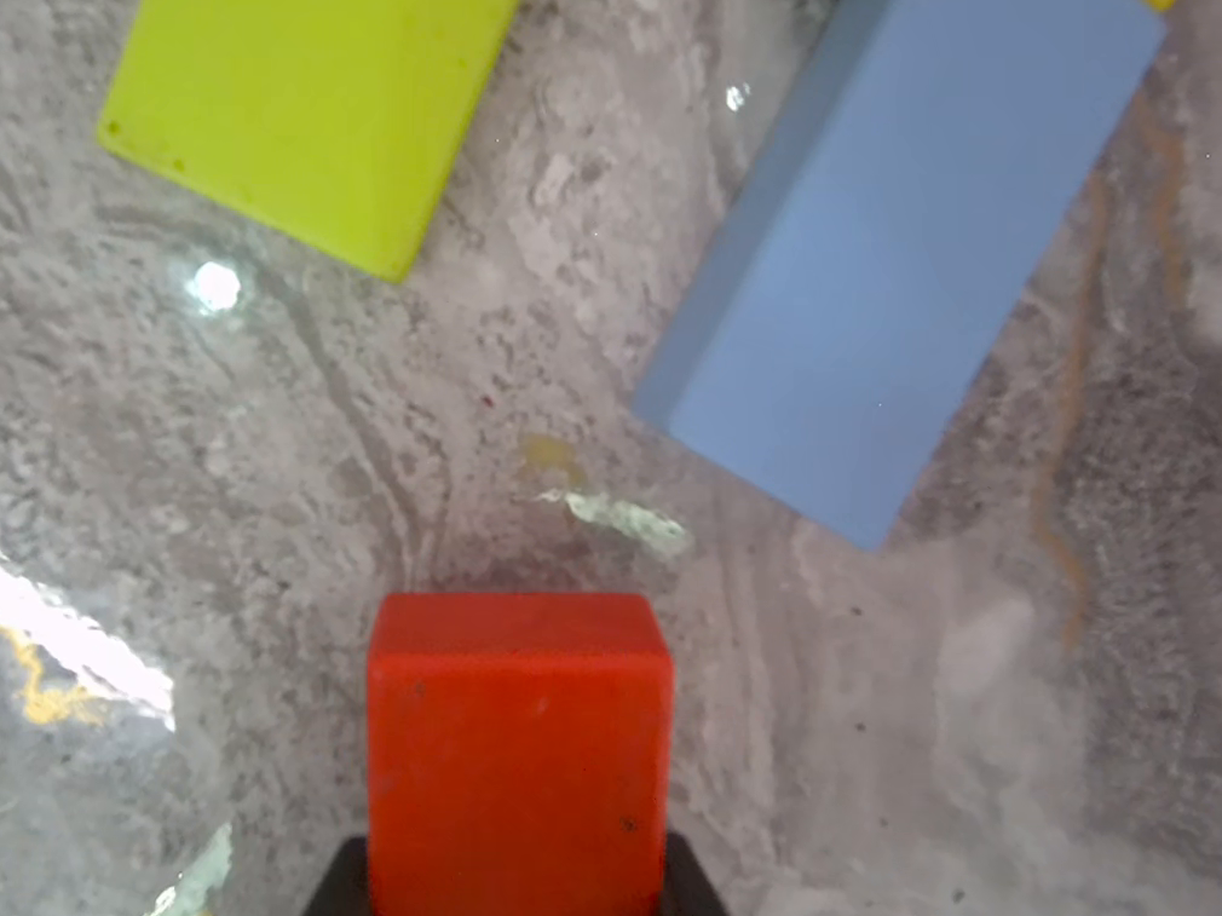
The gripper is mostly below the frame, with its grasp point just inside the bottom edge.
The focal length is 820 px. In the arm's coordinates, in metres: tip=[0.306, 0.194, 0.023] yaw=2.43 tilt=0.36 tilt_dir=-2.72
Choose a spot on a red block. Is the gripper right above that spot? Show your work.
Red block: at (518, 713)
Where the gripper would land: (509, 886)
Gap right in the image ≈ -0.001 m
Gap up in the image ≈ 0.028 m
Image right, in the arm's axes = (cos(yaw), sin(yaw)) = (cos(2.43), sin(2.43)) = (-0.757, 0.653)
Image up, in the arm's axes = (-sin(yaw), cos(yaw)) = (-0.653, -0.757)
Move = gap right × image right + gap up × image up = -0.001 × (-0.757, 0.653) + 0.028 × (-0.653, -0.757) = (-0.018, -0.022) m
Target = tip + move = (0.306, 0.194) + (-0.018, -0.022) = (0.288, 0.172) m
Length of the move = √((-0.018)² + (-0.022)²) = 0.028 m
Lined up (within 0.02 m)? 0.028 ≥ 0.02, so no
